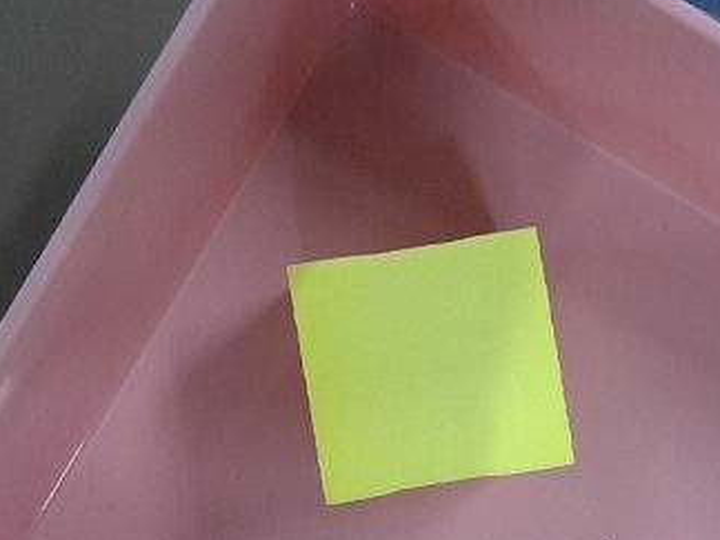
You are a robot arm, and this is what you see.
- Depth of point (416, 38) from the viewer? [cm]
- Point (416, 38) sits about 32.1 centimeters away.
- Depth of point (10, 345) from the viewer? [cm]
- Point (10, 345) sits about 22.1 centimeters away.
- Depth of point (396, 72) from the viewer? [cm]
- Point (396, 72) sits about 32.1 centimeters away.
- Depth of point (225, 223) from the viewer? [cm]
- Point (225, 223) sits about 32.0 centimeters away.
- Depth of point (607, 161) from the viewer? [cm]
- Point (607, 161) sits about 31.8 centimeters away.
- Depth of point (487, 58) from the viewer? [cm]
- Point (487, 58) sits about 30.5 centimeters away.
